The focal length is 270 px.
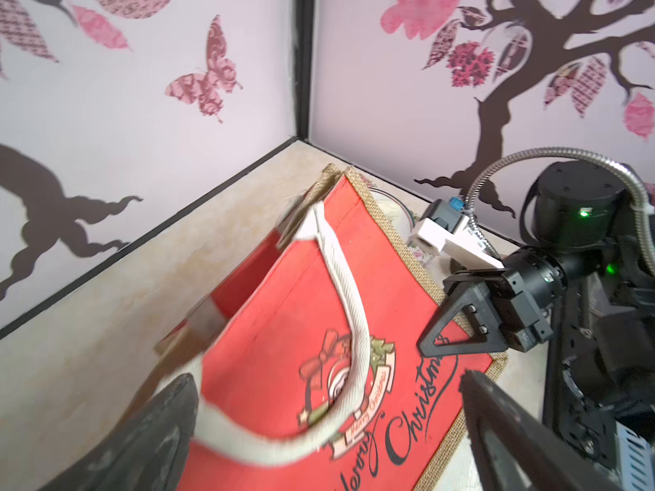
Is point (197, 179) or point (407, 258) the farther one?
point (197, 179)

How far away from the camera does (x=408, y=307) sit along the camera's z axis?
10.19 inches

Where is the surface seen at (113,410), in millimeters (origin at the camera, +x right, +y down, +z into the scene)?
(-278, 200, 361)

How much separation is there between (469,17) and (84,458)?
2.325 feet

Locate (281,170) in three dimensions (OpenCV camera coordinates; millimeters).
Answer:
(-122, -186, 716)

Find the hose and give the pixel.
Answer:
(546, 151)

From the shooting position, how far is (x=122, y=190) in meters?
0.498

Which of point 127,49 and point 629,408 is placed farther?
point 127,49

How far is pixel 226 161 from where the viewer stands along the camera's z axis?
2.209ft

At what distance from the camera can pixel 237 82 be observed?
61.4 centimetres

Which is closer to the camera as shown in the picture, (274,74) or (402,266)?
(402,266)

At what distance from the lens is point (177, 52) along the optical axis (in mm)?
483

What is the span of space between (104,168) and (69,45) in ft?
0.547

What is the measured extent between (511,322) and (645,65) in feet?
1.640

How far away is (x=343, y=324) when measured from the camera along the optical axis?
0.227 m

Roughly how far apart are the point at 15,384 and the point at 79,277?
16.9cm

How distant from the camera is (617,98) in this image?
467 mm

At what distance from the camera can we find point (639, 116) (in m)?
0.465
